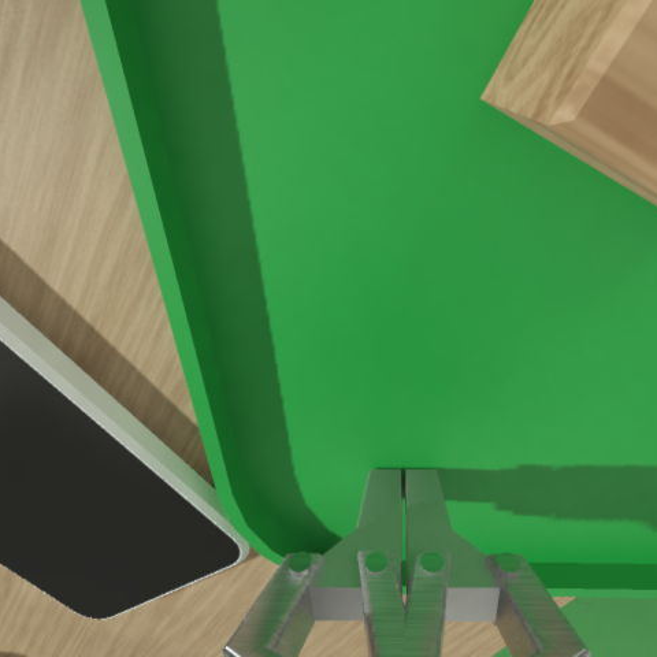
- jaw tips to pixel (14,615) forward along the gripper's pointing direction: 0.7cm
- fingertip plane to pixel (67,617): 0.6cm
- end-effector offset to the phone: left: 8.3cm, up: 0.6cm, back: 0.3cm
